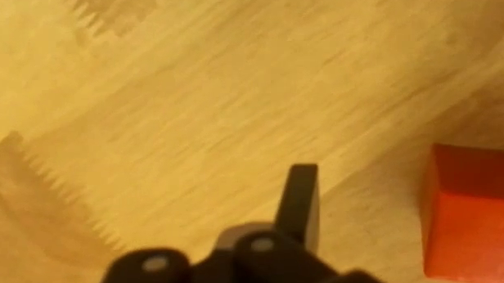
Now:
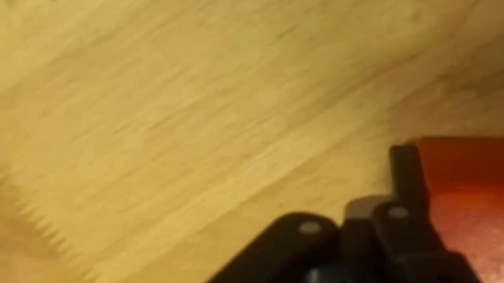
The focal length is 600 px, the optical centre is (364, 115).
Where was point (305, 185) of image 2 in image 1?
[352, 196]
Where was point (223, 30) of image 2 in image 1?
[275, 58]
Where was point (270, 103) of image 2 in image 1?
[319, 122]
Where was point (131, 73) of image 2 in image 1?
[191, 99]
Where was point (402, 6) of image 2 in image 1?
[439, 31]
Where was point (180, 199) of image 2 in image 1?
[237, 213]
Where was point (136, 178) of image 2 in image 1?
[196, 195]
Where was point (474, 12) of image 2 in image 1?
out of view
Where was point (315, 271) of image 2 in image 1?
on the gripper
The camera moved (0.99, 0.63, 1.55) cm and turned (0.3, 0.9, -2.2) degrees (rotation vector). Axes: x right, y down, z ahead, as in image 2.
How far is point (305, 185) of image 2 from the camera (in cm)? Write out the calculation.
Match in image 1: (352, 196)
Lens distortion: small
With the camera's turn undone = (352, 196) rotated by (-0.3, -0.9, 2.2) degrees = (339, 199)
Parallax in x = 339 - 305 = 34 px
Pixels from centre = 339 - 364 = -25 px
Depth = (focal length * move right - pixels from centre * move ahead) / parallax = (600 * 0.99 - (-25) * 1.55) / 34 = (594 - (-38.75)) / 34 = 632.75 / 34 = 18.6 cm
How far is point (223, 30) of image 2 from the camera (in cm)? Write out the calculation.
Match in image 1: (275, 58)
Lens distortion: small
With the camera's turn undone = (275, 58) rotated by (-0.3, -0.9, 2.2) degrees = (268, 57)
Parallax in x = 268 - 223 = 45 px
Pixels from centre = 268 - 364 = -96 px
Depth = (focal length * move right - pixels from centre * move ahead) / parallax = (600 * 0.99 - (-96) * 1.55) / 45 = (594 - (-148.8)) / 45 = 742.8 / 45 = 16.5 cm
